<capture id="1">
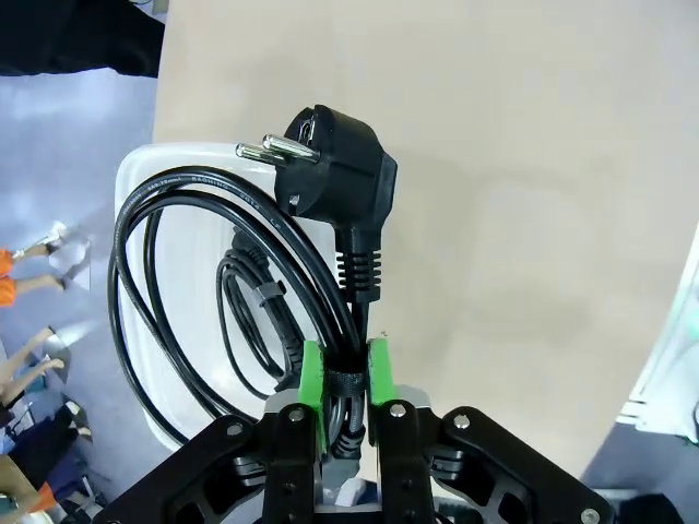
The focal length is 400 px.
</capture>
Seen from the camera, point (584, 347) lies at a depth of 0.36 m.
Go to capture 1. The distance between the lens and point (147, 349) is 0.37 m.
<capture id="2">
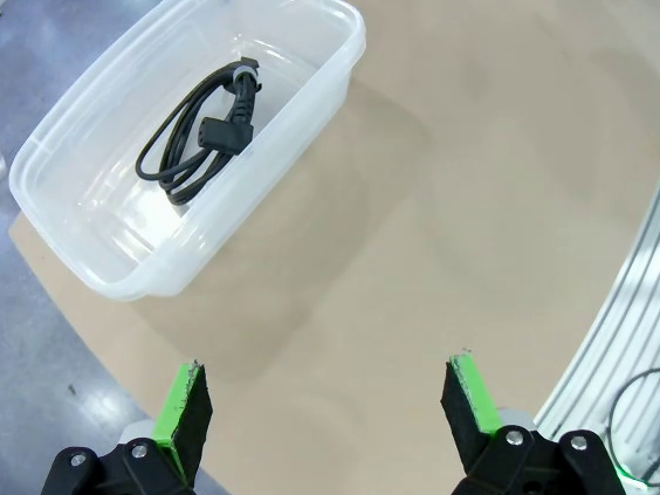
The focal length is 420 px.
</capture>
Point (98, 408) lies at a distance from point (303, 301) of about 1.21 m.
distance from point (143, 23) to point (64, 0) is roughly 2.35 m
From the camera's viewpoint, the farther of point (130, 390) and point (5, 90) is point (5, 90).
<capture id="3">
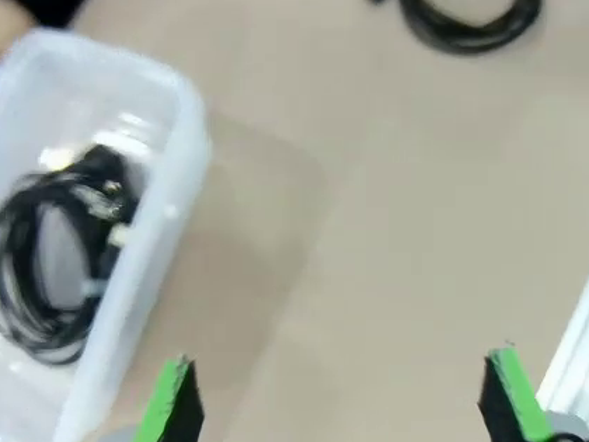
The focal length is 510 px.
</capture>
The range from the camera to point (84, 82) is 0.43 m.
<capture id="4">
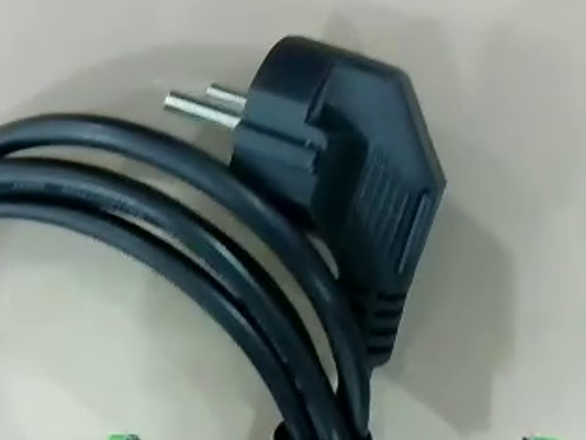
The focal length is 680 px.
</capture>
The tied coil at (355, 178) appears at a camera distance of 0.12 m.
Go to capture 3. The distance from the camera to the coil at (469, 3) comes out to 0.44 m.
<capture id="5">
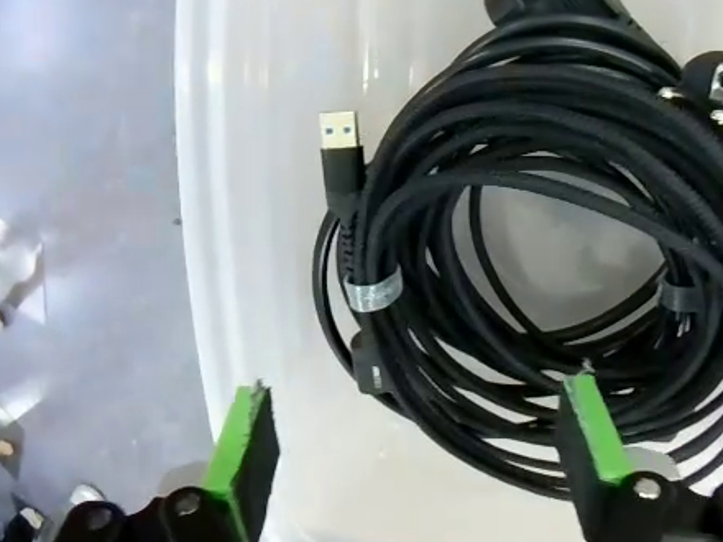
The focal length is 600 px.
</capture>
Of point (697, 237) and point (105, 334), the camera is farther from point (105, 334).
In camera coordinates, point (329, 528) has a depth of 0.26 m.
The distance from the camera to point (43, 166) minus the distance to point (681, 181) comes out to 1.38 m.
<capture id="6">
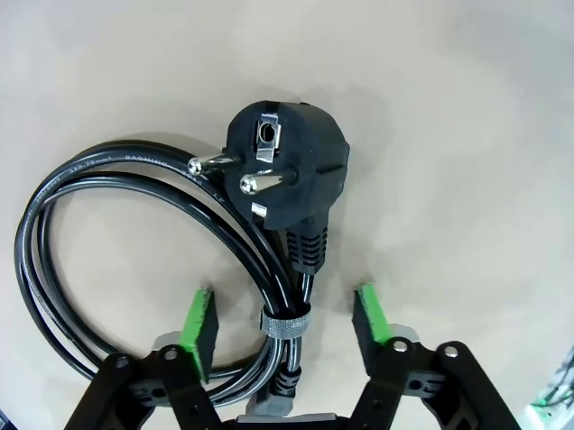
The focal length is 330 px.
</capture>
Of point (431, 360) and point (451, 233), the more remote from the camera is point (451, 233).
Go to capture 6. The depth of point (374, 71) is 0.11 m.
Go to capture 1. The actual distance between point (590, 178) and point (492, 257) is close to 0.12 m.
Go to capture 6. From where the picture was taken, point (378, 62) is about 0.11 m away.
